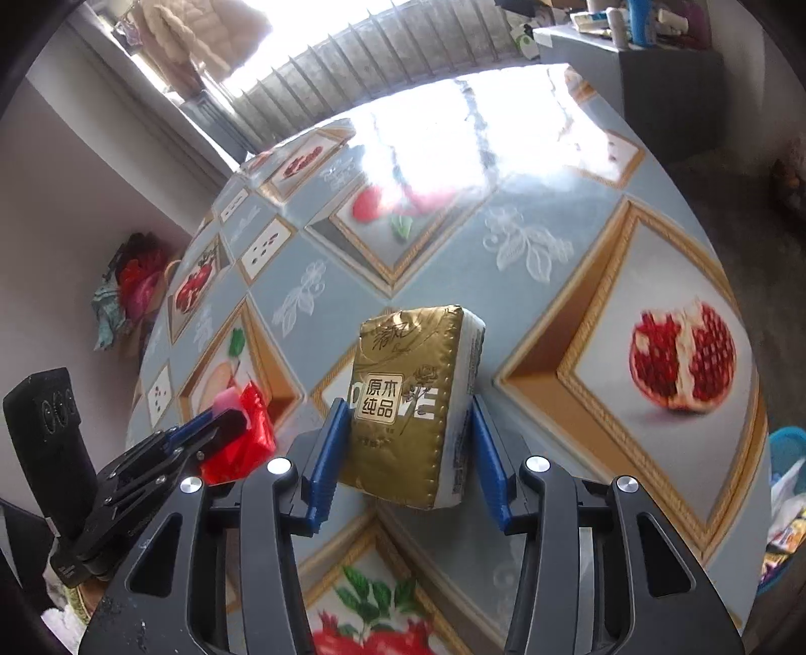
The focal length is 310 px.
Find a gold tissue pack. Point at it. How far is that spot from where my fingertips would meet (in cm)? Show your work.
Where the fingertips would meet: pixel (414, 417), depth ≈ 12.9 cm
Gold tissue pack: pixel (415, 365), depth ≈ 11.3 cm
Ahead = object depth - fingertip depth = 11.3 - 12.9 = -1.6 cm
Right of the fingertips ≈ 0.0 cm
Down from the fingertips ≈ -2.4 cm
Total distance = √(ahead² + right² + down²) = √((-1.6)² + 0.0² + (-2.4)²) = 2.9 cm
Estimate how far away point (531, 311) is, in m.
0.138
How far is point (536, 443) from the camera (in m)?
0.113
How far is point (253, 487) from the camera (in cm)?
6.4
